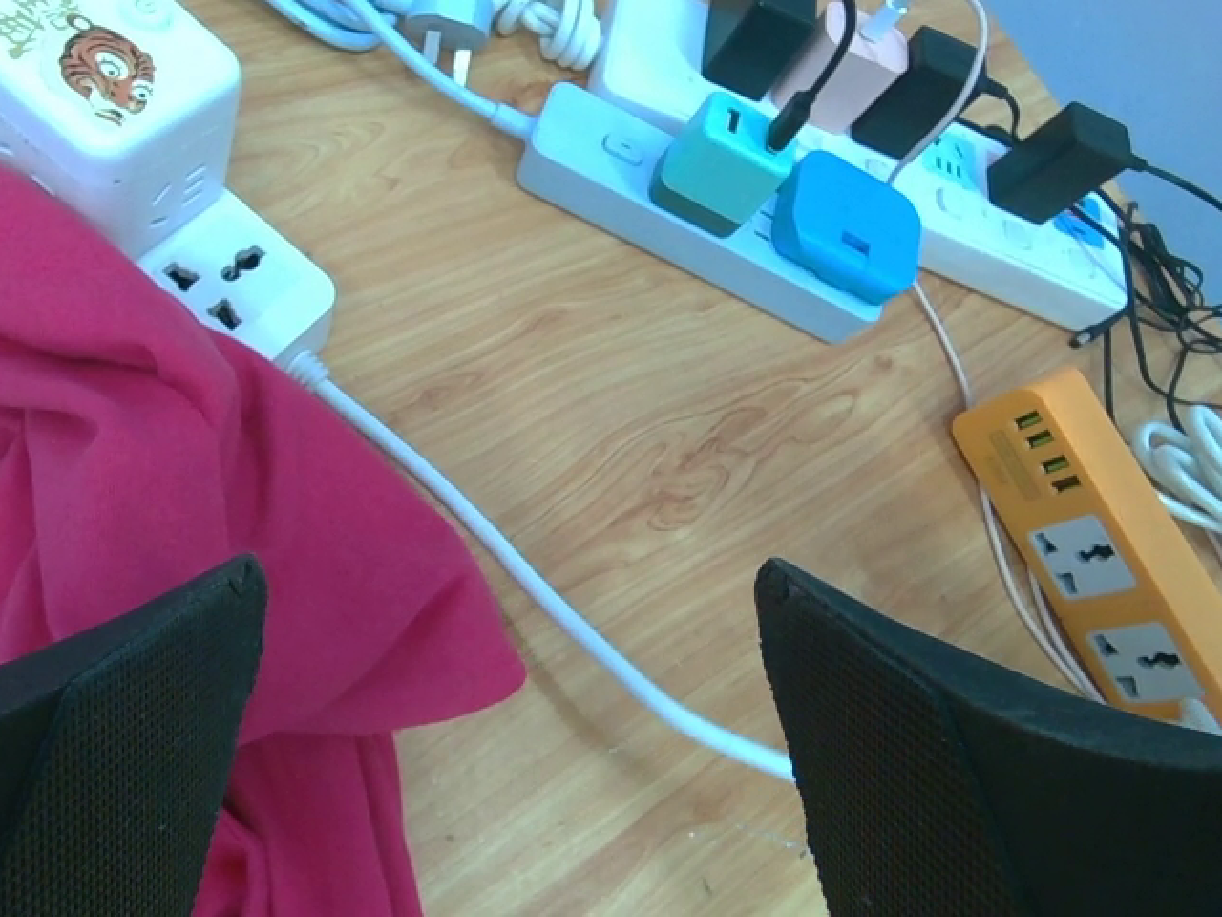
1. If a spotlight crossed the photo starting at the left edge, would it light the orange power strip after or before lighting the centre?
after
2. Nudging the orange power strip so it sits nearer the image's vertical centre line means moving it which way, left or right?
left
